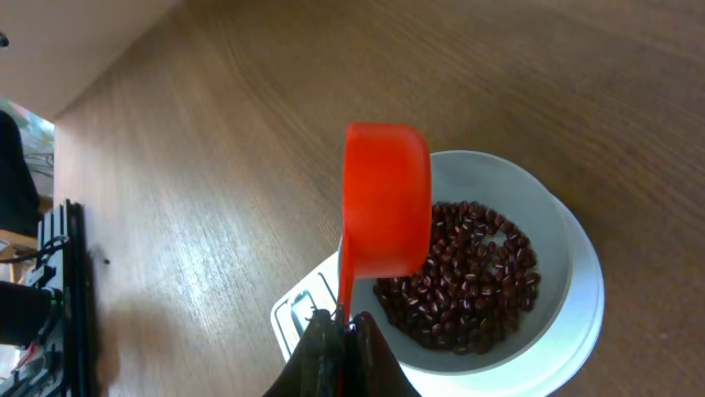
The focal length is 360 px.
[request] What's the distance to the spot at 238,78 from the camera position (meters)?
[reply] 0.52
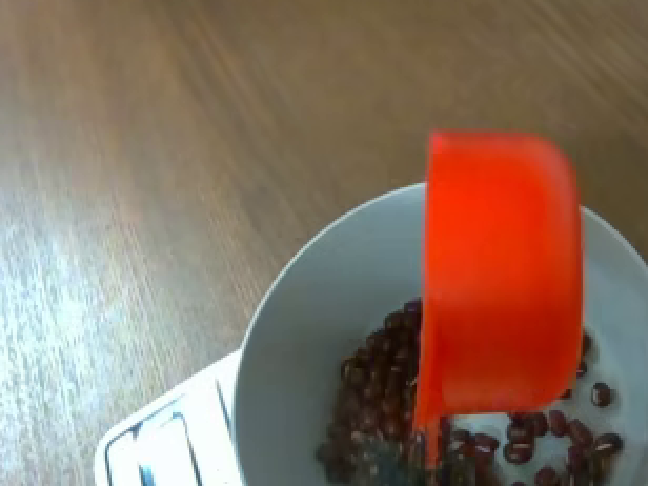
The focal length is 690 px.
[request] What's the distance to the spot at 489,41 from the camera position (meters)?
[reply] 0.36
